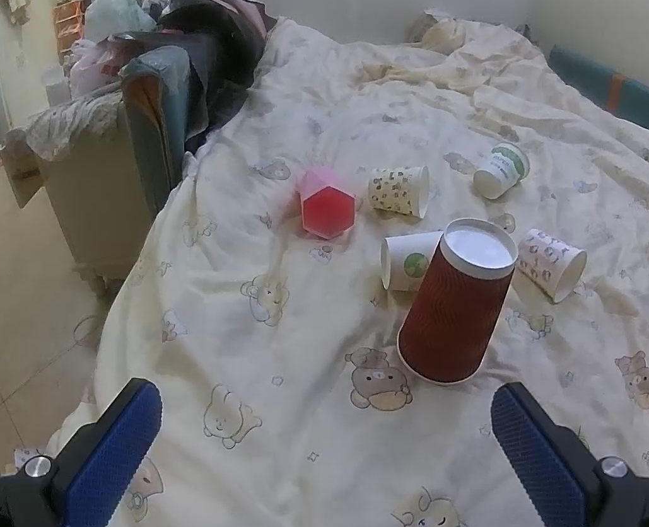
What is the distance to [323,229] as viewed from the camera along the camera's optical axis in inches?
18.07

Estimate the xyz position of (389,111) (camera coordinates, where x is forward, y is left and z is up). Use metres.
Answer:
(0.852, -0.151, 0.354)

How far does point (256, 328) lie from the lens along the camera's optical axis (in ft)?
1.126

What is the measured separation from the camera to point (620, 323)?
353 mm

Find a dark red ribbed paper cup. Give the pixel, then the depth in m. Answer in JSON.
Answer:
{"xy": [456, 303], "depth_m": 0.266}

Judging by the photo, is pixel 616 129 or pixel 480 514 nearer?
pixel 480 514

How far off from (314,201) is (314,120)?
319 mm

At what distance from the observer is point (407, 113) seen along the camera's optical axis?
85.2cm

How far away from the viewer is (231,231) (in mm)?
412

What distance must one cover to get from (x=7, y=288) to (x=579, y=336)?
5.207 ft

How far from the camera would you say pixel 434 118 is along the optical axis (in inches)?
31.61

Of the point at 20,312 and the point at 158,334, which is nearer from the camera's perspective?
the point at 158,334

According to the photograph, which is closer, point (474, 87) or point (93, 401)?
point (93, 401)

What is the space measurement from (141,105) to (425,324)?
0.500 m

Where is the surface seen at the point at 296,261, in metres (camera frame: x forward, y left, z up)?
(0.422, 0.030, 0.002)

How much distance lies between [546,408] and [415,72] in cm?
112.3

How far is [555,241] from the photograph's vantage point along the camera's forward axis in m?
0.384

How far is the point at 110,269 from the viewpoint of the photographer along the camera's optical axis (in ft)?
3.172

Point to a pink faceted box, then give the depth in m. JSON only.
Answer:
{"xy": [325, 201], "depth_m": 0.441}
